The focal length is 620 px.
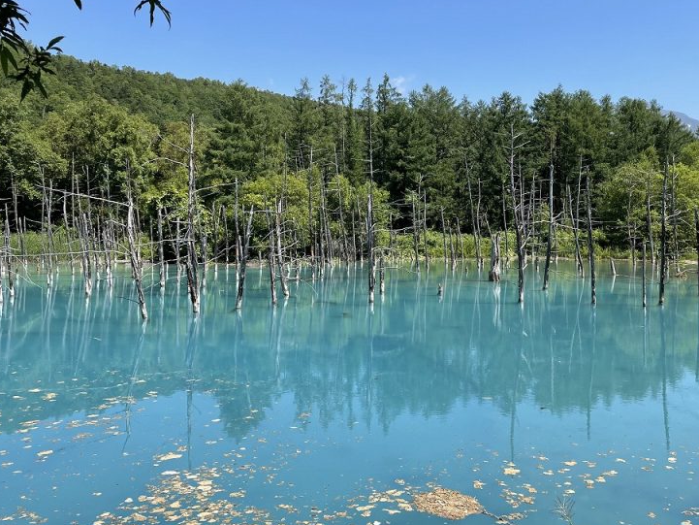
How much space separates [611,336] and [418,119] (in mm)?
36099

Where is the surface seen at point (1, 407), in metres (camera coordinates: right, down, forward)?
(-5.94, 2.45, 11.45)

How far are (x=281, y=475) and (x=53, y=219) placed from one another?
47949 mm

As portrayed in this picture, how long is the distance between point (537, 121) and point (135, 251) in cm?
4141

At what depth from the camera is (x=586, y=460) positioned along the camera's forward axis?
820 cm

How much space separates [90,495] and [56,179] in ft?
145

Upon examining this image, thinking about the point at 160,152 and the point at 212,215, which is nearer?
the point at 212,215

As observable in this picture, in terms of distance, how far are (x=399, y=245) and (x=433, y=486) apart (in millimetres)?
34139

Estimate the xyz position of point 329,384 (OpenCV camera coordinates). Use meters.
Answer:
(-0.40, 2.50, 13.08)

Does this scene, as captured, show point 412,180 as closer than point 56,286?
No

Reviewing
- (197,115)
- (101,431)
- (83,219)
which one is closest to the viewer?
(101,431)

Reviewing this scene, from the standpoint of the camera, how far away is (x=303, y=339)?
17943 millimetres

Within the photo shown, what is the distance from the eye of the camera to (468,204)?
49295mm

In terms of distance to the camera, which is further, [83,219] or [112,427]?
[83,219]

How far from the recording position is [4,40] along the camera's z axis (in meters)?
2.54

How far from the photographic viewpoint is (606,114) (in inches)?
2058

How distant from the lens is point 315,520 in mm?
6636

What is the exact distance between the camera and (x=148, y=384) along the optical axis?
42.9 ft

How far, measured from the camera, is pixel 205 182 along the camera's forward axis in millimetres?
43850

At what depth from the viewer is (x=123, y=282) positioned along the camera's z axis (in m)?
32.9

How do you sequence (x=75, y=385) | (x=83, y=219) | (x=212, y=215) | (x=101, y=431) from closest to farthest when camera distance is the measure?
1. (x=101, y=431)
2. (x=75, y=385)
3. (x=83, y=219)
4. (x=212, y=215)

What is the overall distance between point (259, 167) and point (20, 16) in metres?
41.9

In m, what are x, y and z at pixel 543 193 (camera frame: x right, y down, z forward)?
(16.19, -5.74, 50.49)
